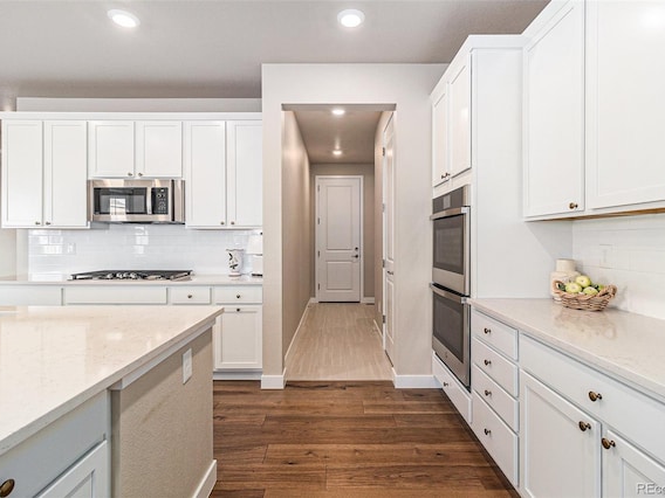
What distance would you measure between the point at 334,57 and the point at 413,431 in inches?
111

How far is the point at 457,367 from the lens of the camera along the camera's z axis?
89.0 inches

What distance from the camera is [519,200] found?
213cm

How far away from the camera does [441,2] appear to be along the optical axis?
223cm

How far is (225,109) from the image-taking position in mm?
3752

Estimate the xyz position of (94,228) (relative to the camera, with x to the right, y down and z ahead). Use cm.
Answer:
(-234, -20, 358)

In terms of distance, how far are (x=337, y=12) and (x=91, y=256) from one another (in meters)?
3.27

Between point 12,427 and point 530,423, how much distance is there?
1.67 m

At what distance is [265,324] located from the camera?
3026 mm

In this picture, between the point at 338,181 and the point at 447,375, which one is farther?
the point at 338,181

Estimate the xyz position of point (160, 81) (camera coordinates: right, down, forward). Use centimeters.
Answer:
(-159, -156, 336)

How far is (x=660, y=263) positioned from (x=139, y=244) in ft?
13.2

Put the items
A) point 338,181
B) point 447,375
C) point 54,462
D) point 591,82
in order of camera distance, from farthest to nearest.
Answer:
point 338,181
point 447,375
point 591,82
point 54,462

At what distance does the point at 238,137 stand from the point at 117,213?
132 cm

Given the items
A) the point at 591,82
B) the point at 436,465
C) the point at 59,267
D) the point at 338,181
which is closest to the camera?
the point at 591,82

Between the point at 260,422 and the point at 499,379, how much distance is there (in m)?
1.58

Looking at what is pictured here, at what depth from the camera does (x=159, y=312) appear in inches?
65.0

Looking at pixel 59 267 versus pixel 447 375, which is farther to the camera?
pixel 59 267

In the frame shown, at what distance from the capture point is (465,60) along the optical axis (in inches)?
85.8

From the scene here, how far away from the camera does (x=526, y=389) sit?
1.51 meters

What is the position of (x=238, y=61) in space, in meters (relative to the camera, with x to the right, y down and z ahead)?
(-0.77, -1.54, 2.97)

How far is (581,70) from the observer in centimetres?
163

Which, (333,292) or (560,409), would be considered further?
(333,292)
